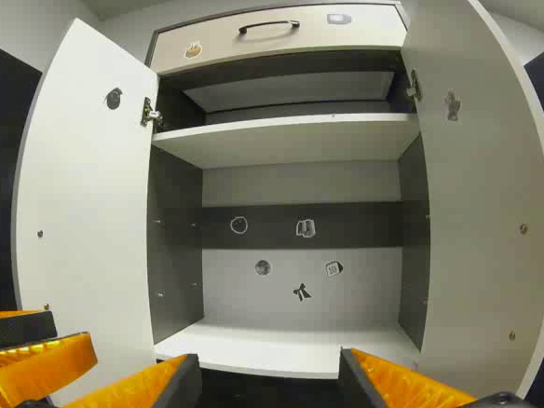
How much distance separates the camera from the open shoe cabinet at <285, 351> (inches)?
Approx. 19.0 inches.
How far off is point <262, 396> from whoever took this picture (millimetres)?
Approx. 567 millimetres.
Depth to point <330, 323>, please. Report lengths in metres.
Approx. 0.645 metres.
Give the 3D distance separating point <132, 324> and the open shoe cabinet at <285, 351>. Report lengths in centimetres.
Approx. 27.8 centimetres.
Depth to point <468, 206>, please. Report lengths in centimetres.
Approx. 29.8 centimetres.
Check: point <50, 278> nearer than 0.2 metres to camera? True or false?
False.
